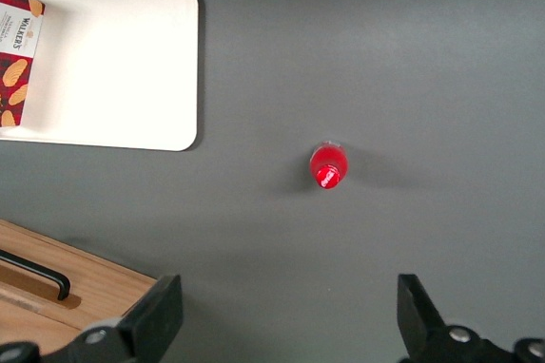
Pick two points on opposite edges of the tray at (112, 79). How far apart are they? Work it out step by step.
Physical size ≈ 27.4 cm
Edge pixels: (34, 61), (196, 67)
Size in pixels = √((196 − 34)² + (67 − 61)²) = 162 px
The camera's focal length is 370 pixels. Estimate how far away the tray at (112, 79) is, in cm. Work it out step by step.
Distance from the camera = focal length × physical size / size in pixels = 370 × 27.4 / 162 = 62.6 cm
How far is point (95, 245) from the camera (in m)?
0.633
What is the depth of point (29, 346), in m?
0.095
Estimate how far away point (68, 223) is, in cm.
63.0
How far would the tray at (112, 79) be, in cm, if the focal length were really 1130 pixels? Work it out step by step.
Distance from the camera = focal length × physical size / size in pixels = 1130 × 27.4 / 162 = 191.1 cm
